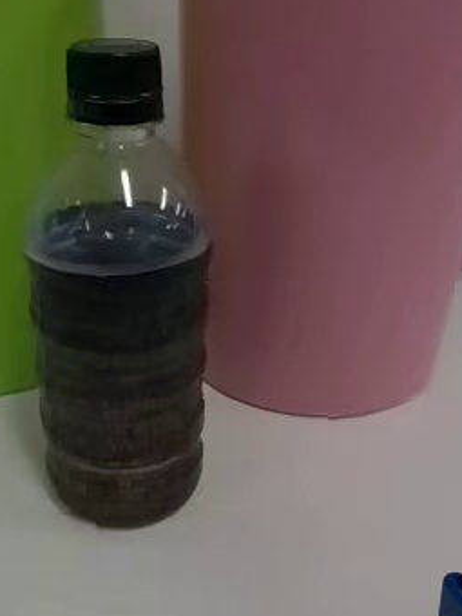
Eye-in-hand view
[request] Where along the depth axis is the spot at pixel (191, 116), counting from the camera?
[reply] Approx. 33.9 cm.
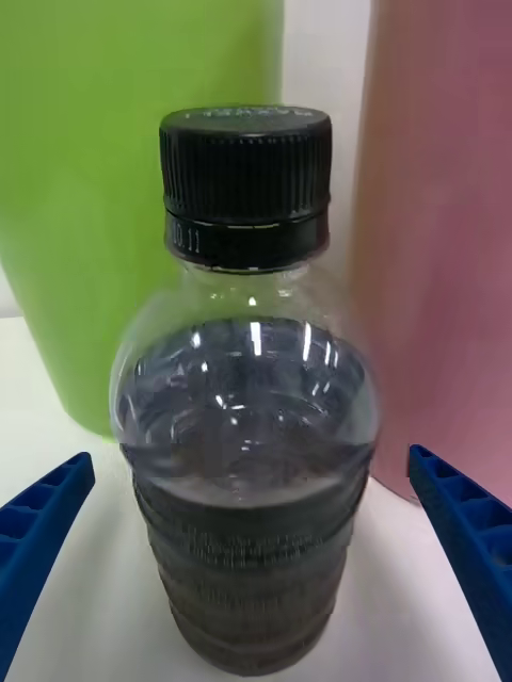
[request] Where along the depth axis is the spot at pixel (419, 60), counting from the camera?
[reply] Approx. 12.1 cm.
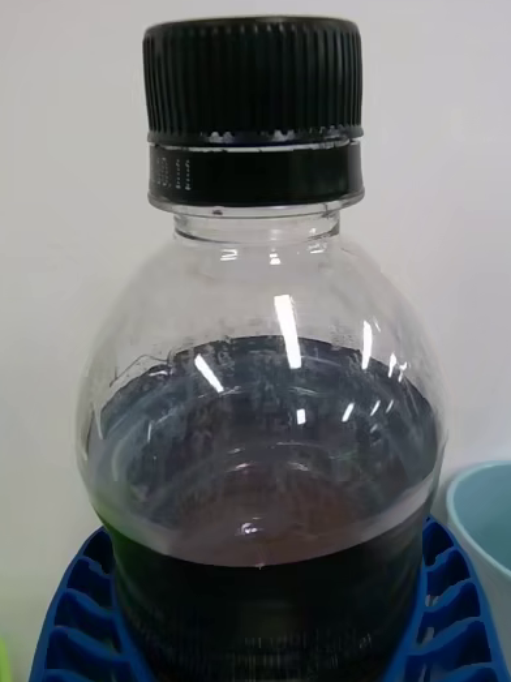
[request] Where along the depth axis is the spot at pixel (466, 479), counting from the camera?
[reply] Approx. 37.4 cm.
